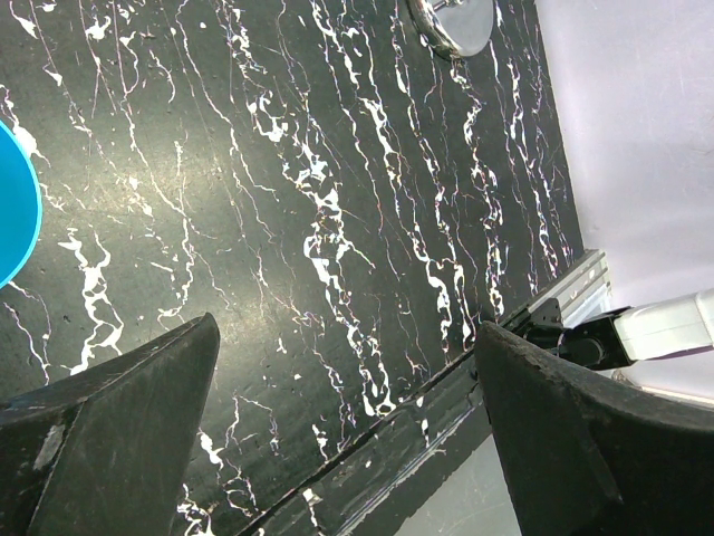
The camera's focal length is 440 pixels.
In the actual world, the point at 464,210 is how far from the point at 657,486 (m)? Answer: Around 0.526 m, point to point.
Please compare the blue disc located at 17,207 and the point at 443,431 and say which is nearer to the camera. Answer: The blue disc located at 17,207 is closest.
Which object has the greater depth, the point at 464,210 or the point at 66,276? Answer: Farther: the point at 464,210
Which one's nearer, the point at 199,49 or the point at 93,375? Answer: Should be the point at 93,375.
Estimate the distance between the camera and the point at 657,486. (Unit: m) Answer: I'd say 0.061 m.
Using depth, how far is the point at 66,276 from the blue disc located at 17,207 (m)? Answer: Around 0.055 m.
